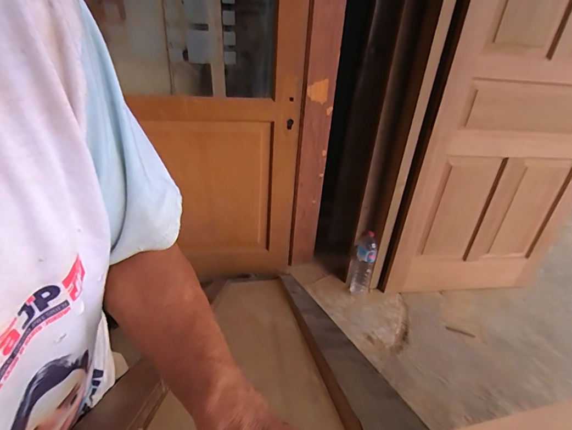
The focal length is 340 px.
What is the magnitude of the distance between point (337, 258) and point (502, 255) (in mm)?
794

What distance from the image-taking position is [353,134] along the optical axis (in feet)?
5.458

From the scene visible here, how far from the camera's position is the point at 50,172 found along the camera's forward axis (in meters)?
0.203

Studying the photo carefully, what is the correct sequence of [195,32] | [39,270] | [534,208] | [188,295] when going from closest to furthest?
1. [39,270]
2. [188,295]
3. [195,32]
4. [534,208]

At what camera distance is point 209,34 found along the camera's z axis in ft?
3.895

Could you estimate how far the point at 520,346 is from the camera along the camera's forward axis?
151.7 cm

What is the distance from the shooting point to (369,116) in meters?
1.515

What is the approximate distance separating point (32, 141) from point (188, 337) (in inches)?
6.72

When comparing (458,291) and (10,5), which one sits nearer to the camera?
(10,5)

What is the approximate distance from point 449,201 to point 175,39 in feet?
4.131

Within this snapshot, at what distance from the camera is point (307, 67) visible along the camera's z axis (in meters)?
1.264

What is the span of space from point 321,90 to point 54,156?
121.3 centimetres

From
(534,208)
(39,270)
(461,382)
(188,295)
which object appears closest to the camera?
(39,270)

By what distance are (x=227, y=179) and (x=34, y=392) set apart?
1.162m

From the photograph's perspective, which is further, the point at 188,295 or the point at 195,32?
the point at 195,32

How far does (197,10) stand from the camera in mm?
1159

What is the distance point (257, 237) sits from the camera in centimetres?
158.1

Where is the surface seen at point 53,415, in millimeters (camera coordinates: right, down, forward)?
(-200, 173, 296)

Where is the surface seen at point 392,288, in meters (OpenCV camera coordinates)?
(0.515, 0.358, 1.669)

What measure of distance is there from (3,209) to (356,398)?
15.31 inches

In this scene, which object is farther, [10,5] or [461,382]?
[461,382]

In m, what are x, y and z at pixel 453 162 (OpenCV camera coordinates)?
(0.667, -0.208, 1.368)

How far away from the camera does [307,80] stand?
128.1cm
